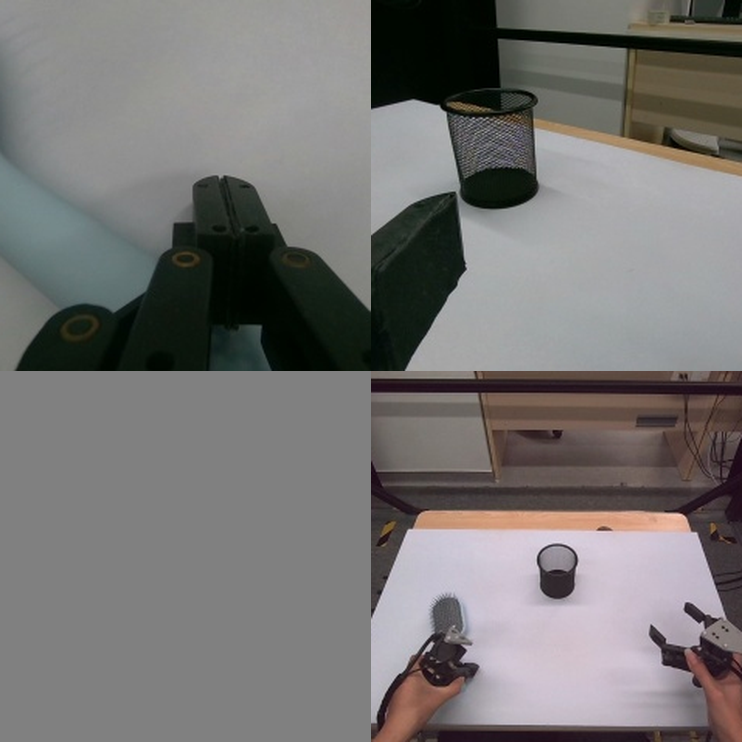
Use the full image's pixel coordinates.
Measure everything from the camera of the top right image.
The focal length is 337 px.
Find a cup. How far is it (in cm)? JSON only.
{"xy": [493, 147], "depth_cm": 29.9}
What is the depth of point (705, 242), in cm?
28.6
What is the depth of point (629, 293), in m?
0.233
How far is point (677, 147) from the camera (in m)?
2.031
